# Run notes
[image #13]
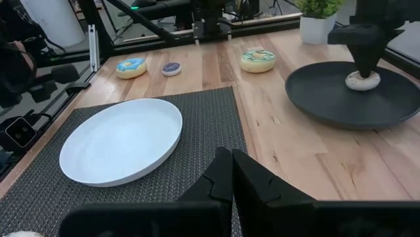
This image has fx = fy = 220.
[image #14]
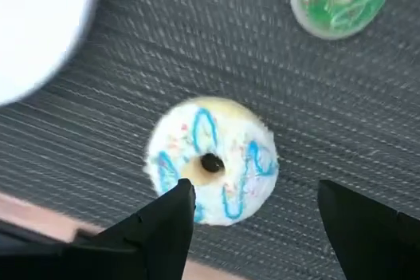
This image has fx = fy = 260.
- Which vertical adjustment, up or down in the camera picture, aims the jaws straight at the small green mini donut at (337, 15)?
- Up.
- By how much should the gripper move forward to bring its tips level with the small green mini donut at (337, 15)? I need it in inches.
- 2.3 inches.
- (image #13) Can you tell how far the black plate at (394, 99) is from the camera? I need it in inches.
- 13.4 inches.
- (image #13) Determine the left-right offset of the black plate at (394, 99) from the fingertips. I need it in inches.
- Right by 11.1 inches.
